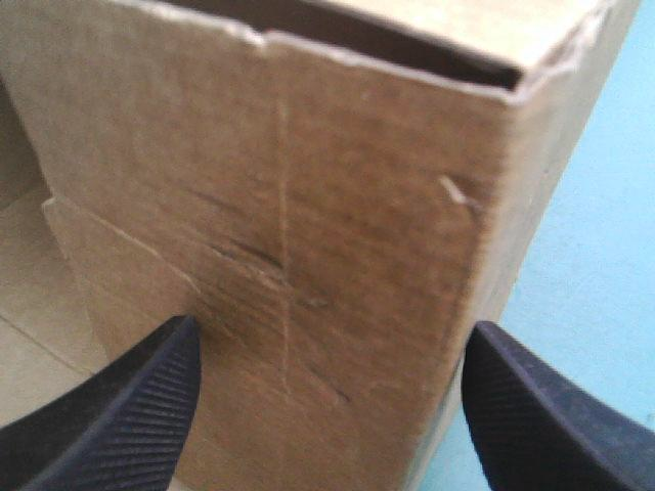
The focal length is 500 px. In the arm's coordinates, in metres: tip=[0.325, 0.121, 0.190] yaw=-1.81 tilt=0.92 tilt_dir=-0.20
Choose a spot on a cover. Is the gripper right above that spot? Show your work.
Cover: pixel (358, 225)
Spot straight below the gripper: (332, 354)
Offset right in the image ≈ 0.005 m
Offset up in the image ≈ 0.004 m
Image right, in the arm's axes = (cos(yaw), sin(yaw)) = (cos(-1.81), sin(-1.81)) = (-0.237, -0.972)
Image up, in the arm's axes = (-sin(yaw), cos(yaw)) = (0.972, -0.237)
Move = offset right × image right + offset up × image up = 0.005 × (-0.237, -0.972) + 0.004 × (0.972, -0.237) = (0.003, -0.006) m
Goal = tip + move = (0.325, 0.121) + (0.003, -0.006) = (0.328, 0.115) m
Distance to move = √(0.003² + (-0.006)²) = 0.007 m
Lined up (within 0.02 m)? 0.007 < 0.02, so yes
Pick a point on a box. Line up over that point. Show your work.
Box: pixel (307, 184)
Spot straight below the gripper: (332, 354)
Offset right in the image ≈ -0.003 m
Offset up in the image ≈ 0.011 m
Image right, in the arm's axes = (cos(yaw), sin(yaw)) = (cos(-1.81), sin(-1.81)) = (-0.237, -0.972)
Image up, in the arm's axes = (-sin(yaw), cos(yaw)) = (0.972, -0.237)
Move = offset right × image right + offset up × image up = -0.003 × (-0.237, -0.972) + 0.011 × (0.972, -0.237) = (0.011, 0.000) m
Goal = tip + move = (0.325, 0.121) + (0.011, 0.000) = (0.336, 0.121) m
Distance to move = √(0.011² + 0.000²) = 0.011 m
Lined up before moving (within 0.02 m)? 0.011 < 0.02, so yes
